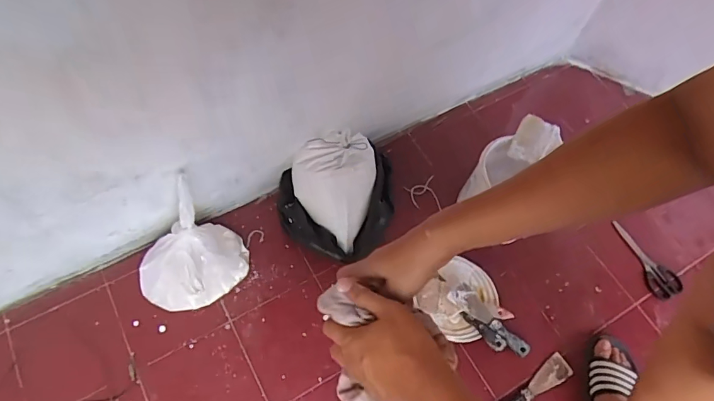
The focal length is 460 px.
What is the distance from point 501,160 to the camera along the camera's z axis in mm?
1058

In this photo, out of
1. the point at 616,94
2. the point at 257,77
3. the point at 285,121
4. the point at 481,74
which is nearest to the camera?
the point at 257,77

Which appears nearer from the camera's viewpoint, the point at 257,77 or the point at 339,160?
the point at 257,77

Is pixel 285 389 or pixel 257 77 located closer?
pixel 257 77

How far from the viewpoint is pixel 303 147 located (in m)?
1.017

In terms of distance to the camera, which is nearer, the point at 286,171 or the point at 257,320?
the point at 257,320

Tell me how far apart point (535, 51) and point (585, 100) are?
0.754ft

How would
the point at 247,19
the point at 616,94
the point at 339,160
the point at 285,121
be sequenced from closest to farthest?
the point at 247,19 → the point at 285,121 → the point at 339,160 → the point at 616,94

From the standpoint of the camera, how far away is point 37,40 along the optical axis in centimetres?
52.3

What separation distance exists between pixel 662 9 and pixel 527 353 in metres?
1.000

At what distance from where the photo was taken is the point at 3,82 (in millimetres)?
558

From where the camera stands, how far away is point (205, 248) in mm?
929

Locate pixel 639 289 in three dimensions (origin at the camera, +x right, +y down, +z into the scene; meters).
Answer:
(0.658, 0.207, 1.096)

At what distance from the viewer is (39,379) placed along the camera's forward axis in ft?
2.956

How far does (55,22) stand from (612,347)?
1.128m

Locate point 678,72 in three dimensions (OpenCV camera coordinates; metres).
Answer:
(0.919, -0.367, 1.339)

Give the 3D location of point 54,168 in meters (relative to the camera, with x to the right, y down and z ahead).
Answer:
(-0.482, -0.051, 0.708)

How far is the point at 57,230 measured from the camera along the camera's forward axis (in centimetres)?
83.4

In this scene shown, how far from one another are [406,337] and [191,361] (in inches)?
26.60

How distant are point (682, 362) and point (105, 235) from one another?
1038 mm

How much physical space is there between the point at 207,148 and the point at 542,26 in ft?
2.932

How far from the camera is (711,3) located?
1.217 m

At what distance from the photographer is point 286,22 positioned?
2.254 feet
